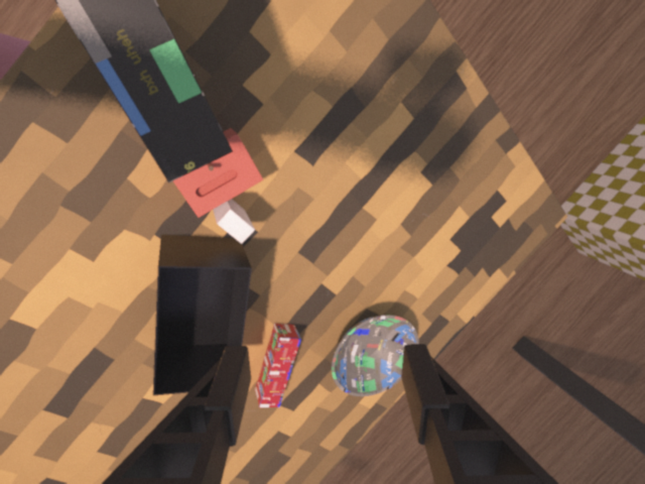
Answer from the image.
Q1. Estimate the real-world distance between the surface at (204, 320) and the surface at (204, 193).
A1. 7.4 inches

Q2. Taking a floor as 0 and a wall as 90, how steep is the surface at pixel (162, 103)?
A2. 0 degrees

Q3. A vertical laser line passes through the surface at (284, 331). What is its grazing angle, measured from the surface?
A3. 0 degrees

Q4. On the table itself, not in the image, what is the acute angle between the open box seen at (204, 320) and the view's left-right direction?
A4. 80 degrees

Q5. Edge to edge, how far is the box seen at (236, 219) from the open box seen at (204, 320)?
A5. 0.8 inches

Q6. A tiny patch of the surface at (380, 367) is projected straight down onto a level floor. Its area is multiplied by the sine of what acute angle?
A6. 47 degrees

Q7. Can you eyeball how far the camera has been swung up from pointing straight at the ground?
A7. 29 degrees

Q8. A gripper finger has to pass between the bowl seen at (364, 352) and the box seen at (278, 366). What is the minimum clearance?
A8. 2.1 inches

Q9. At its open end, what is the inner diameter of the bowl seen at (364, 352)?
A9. 5.2 inches

